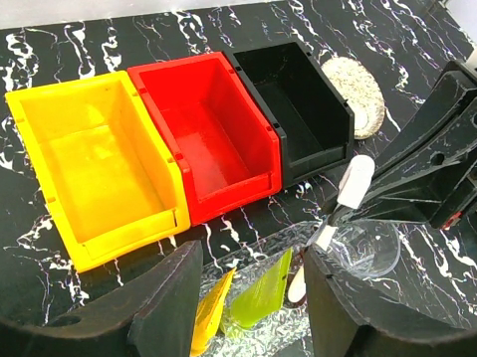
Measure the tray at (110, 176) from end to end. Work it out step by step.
Real size ≈ 18.4 cm
Edges: (69, 81), (137, 247)
Size in the image = √((137 - 69)² + (247 - 81)²) = 179 px
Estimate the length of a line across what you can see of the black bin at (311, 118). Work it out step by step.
Real size ≈ 18.1 cm
Edges: (272, 44), (326, 168)
Size in the image = √((326 - 272)² + (168 - 44)²) = 135 px
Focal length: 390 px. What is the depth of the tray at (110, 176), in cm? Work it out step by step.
Distance from the camera = focal length · real size / size in the image = 390 · 18.4 / 179 = 40.1 cm
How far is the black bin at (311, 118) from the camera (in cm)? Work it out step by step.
Distance from the camera = focal length · real size / size in the image = 390 · 18.1 / 135 = 52.3 cm
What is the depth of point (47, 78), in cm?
47.9
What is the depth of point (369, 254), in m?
0.441
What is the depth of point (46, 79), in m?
0.478
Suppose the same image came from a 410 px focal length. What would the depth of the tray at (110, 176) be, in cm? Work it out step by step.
Distance from the camera = focal length · real size / size in the image = 410 · 18.4 / 179 = 42.1 cm
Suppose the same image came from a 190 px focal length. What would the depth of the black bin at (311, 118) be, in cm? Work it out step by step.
Distance from the camera = focal length · real size / size in the image = 190 · 18.1 / 135 = 25.5 cm
